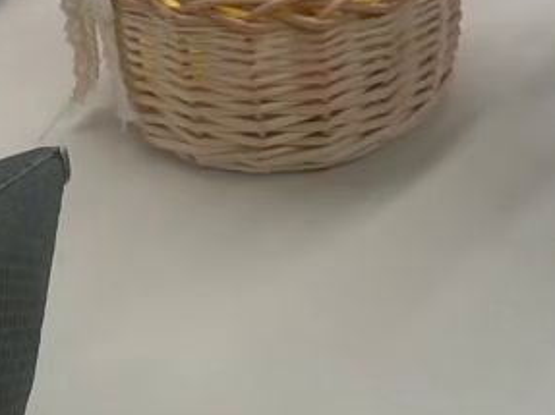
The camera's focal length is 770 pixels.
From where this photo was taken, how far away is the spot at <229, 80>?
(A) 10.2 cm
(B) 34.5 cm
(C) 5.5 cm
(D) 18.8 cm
B
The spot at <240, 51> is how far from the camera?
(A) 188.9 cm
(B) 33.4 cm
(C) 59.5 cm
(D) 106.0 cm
B
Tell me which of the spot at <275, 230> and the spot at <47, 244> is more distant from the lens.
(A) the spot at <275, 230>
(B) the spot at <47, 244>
A
